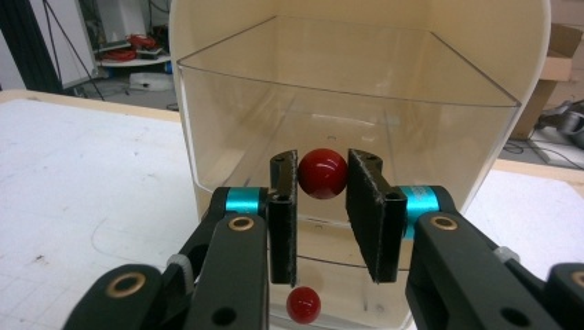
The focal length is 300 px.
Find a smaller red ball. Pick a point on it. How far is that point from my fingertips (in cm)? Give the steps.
Where the fingertips would meet: at (315, 182), depth ~ 11.2 cm
Smaller red ball: at (303, 303), depth ~ 14.4 cm
Forward = object depth - fingertip depth = 14.4 - 11.2 = 3.2 cm
Right of the fingertips ~ -0.3 cm
Down from the fingertips ~ 6.0 cm
Distance = sqrt(forward**2 + right**2 + down**2) = sqrt(3.2**2 + (-0.3)**2 + 6.0**2) = 6.8 cm
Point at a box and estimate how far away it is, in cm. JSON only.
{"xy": [565, 36], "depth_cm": 151.0}
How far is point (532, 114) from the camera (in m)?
1.711
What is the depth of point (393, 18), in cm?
23.2
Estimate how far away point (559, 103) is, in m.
1.775
